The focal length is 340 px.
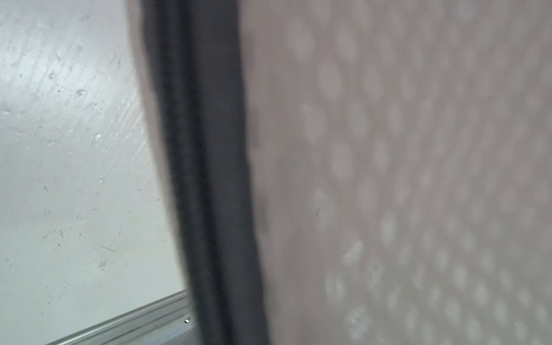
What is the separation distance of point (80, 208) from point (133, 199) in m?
0.04

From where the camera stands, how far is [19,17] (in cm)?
12.7

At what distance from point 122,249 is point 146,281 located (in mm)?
85

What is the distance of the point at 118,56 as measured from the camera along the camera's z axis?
0.530 ft

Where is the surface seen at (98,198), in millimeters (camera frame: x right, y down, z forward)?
(-113, 15, 225)

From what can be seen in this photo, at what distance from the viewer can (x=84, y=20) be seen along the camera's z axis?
14.1 cm

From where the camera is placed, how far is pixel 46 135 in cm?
16.9

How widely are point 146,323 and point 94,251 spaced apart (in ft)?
0.70

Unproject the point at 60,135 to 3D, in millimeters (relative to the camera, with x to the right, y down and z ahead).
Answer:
(-106, -18, 173)

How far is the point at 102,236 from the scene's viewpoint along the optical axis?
0.26 meters

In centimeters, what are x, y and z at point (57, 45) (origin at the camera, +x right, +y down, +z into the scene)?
(-9.0, -4.9, 14.2)

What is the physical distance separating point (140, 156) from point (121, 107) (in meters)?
0.04

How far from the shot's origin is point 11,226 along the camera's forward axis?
19.6 centimetres

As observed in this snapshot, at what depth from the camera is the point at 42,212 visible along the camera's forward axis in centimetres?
20.3

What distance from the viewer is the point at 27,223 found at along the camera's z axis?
0.662 ft

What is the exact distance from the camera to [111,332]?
388 mm

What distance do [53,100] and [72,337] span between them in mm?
264
